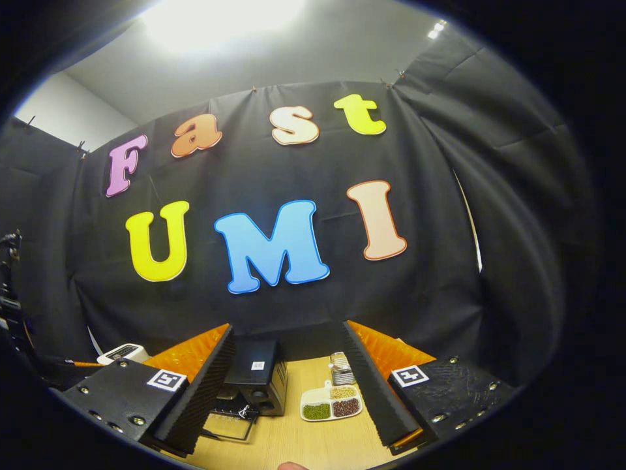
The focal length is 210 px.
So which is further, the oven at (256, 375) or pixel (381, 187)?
That's pixel (381, 187).
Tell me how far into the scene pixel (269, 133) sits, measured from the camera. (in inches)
It's 26.5 in away.
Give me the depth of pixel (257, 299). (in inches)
Estimated at 25.0 in.
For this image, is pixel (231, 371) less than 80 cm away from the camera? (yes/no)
yes
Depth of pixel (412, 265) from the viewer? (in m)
It's roughly 0.682 m from the lens.
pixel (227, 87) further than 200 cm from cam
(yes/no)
no
